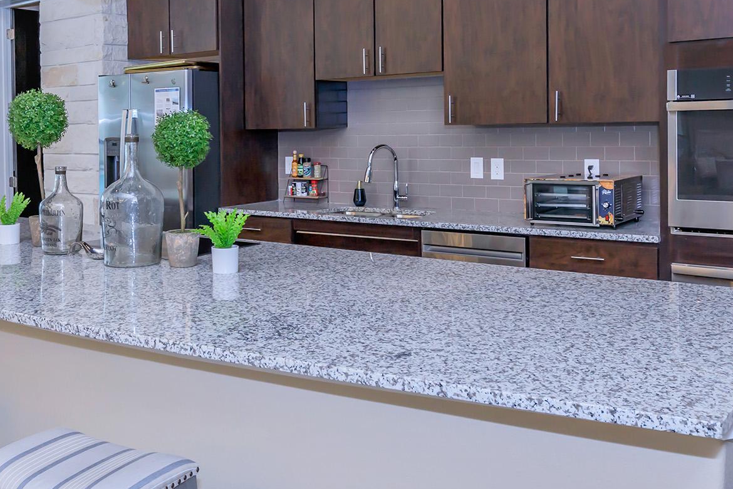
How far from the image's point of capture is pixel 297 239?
179 inches

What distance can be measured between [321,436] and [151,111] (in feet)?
11.3

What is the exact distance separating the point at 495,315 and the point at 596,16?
2.32 metres

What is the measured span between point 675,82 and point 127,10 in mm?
3530

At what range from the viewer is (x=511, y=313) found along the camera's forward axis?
1.93m

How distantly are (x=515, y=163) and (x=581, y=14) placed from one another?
90cm

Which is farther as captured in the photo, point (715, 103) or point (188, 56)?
point (188, 56)

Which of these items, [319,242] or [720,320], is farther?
[319,242]

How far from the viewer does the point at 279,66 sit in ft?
15.7

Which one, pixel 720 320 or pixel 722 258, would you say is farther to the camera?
pixel 722 258

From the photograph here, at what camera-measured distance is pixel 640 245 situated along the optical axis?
3599 millimetres

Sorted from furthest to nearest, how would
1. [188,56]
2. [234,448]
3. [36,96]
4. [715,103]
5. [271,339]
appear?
1. [188,56]
2. [715,103]
3. [36,96]
4. [234,448]
5. [271,339]

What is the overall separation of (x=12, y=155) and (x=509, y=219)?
12.9ft

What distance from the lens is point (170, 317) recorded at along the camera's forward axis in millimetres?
1827

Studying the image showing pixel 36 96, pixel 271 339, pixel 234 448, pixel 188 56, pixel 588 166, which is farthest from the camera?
pixel 188 56

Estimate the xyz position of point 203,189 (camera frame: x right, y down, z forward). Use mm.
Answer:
(-1003, -335, 4813)

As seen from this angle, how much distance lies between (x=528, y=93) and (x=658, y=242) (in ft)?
3.08

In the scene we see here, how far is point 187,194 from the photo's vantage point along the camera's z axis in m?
4.60

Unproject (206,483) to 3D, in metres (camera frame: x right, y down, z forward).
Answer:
(-0.41, 0.60, 2.06)

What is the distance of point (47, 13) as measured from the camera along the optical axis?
5389mm

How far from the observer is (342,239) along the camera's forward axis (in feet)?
14.3

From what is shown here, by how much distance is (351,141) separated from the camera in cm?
495

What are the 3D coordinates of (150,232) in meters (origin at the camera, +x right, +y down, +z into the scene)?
(-0.67, -0.04, 2.44)
